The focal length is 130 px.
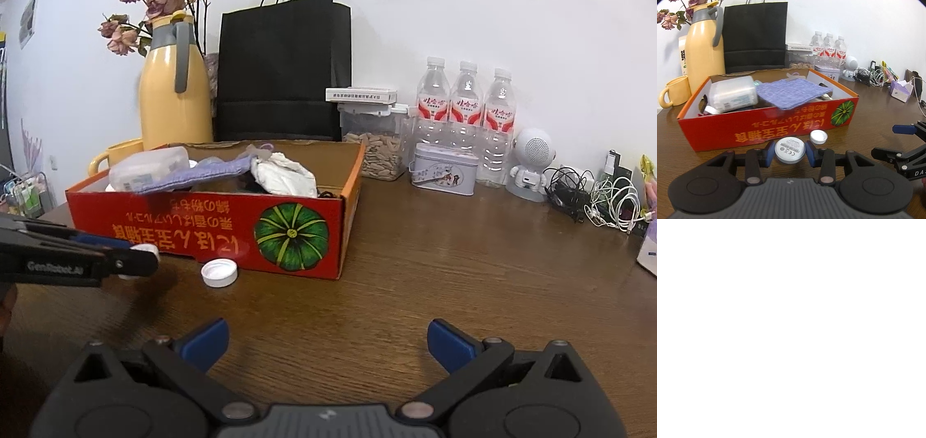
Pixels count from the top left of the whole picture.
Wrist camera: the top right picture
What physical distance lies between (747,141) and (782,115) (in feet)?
0.233

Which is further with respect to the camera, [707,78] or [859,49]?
[859,49]

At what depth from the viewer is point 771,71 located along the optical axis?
362 millimetres

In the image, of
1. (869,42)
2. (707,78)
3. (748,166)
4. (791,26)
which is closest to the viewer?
(748,166)

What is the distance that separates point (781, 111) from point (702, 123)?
0.381ft

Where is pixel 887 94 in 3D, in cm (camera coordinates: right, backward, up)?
(49.6, -50.4, 9.5)

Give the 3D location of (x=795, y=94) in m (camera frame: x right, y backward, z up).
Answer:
(0.007, -0.187, 0.027)

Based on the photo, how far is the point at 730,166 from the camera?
0.073 m

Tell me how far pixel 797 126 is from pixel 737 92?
11.5 cm

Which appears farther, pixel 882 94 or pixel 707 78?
pixel 882 94

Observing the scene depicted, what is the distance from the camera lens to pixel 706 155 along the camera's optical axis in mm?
166

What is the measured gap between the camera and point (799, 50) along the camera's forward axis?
0.412 m

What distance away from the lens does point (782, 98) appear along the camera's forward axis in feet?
0.589

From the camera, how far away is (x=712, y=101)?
0.574ft

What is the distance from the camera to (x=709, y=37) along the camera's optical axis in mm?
255

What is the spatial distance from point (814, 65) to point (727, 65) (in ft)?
1.220

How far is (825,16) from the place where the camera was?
472 millimetres
